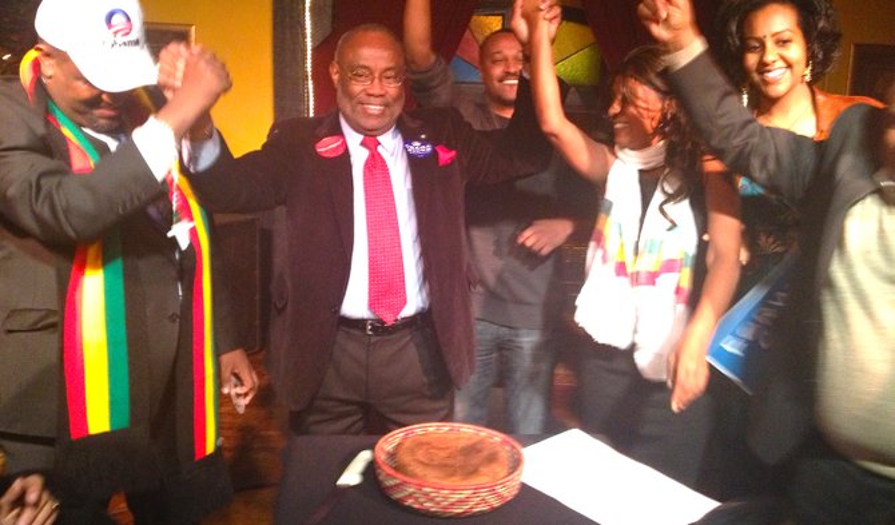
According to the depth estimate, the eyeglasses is 2.7 m from the camera.
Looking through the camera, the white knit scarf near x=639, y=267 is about 2.8 m away.
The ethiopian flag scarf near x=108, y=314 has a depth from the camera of 2.4 m.
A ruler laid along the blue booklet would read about 0.3 m.
